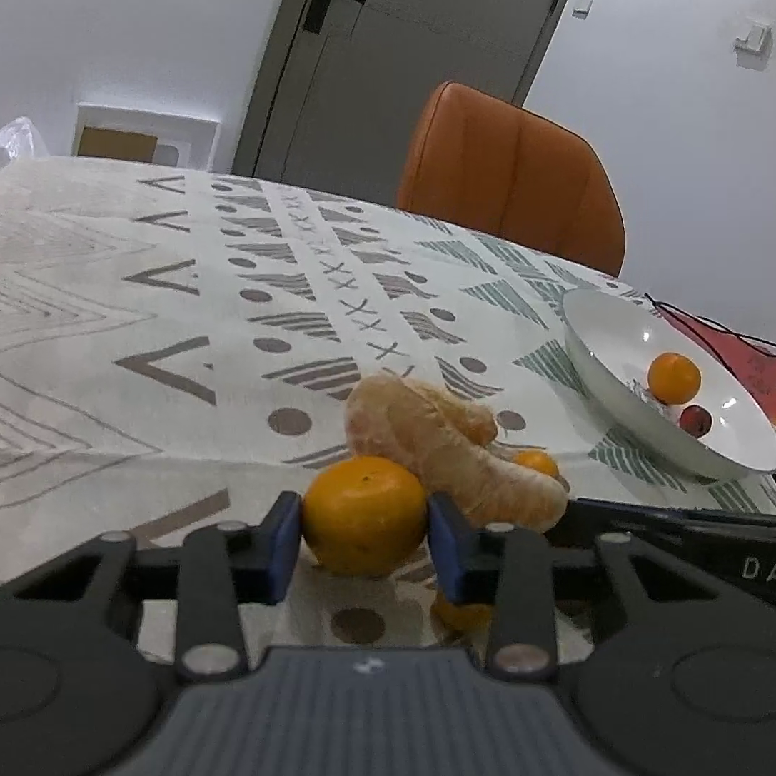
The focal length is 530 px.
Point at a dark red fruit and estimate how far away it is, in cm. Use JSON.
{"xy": [692, 415], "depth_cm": 32.5}
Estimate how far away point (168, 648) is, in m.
0.123
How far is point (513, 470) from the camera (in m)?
0.183
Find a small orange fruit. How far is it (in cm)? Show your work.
Pixel: (363, 508)
Edge pixels: (361, 576), (366, 456)
Apparent span = √((366 - 361)² + (576 - 456)²) = 120 px
Real span ≈ 3.4 cm
Depth = focal length × real span / apparent span = 530 × 3.4 / 120 = 15.0 cm
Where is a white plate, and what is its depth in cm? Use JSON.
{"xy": [617, 341], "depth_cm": 39.7}
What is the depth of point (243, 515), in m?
0.173
